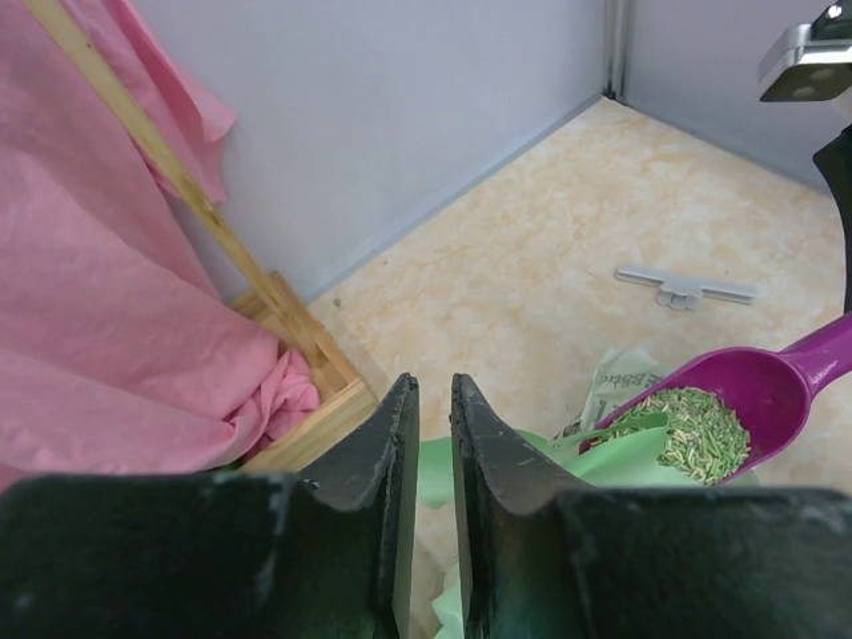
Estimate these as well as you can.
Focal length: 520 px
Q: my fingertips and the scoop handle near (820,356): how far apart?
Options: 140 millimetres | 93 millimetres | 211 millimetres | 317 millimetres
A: 211 millimetres
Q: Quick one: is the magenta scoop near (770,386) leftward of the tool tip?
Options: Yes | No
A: No
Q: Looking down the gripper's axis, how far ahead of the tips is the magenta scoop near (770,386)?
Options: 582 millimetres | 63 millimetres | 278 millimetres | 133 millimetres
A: 63 millimetres
